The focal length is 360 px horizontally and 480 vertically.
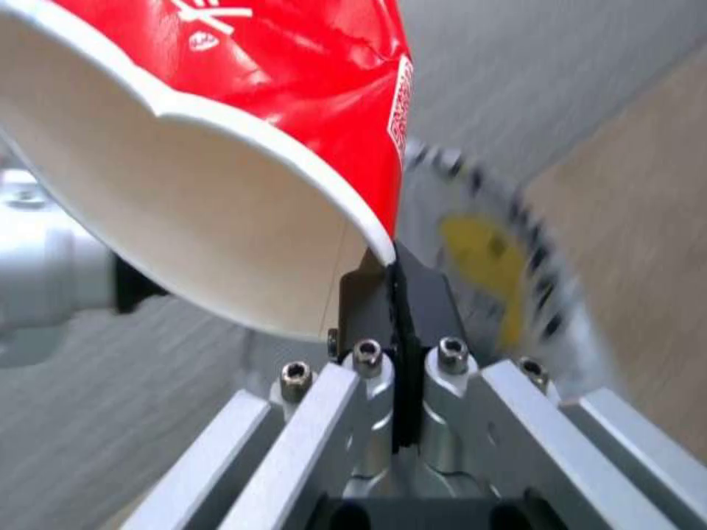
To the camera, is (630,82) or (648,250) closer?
(648,250)

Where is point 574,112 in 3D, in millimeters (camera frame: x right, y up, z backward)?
(530, 270, -842)

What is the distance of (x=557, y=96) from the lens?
0.906m

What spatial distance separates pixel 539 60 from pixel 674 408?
2.768 feet

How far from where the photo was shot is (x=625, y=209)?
0.635 meters

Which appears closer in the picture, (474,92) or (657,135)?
(657,135)

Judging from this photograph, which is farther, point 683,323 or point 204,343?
point 204,343

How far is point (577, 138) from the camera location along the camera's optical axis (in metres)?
0.788

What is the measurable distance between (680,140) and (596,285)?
1.102 feet

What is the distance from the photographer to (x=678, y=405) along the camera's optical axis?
442 mm

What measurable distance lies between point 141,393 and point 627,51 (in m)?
1.347

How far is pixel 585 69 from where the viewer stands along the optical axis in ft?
3.050

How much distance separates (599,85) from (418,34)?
763mm

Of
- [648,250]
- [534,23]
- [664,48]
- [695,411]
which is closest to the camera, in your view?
[695,411]

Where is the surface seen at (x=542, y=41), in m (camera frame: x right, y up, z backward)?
(0.589, 0.518, -1.096)

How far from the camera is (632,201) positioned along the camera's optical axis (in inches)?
25.23

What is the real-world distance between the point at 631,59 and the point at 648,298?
61.9 cm

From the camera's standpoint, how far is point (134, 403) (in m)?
0.760

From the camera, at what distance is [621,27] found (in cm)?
98.8

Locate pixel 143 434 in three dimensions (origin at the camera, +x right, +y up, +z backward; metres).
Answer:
(-0.432, -0.265, -0.725)

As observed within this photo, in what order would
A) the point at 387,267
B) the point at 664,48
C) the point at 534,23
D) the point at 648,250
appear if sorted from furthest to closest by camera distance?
the point at 534,23 → the point at 664,48 → the point at 648,250 → the point at 387,267

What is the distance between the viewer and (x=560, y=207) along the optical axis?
690 millimetres

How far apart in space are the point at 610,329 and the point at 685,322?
89 millimetres
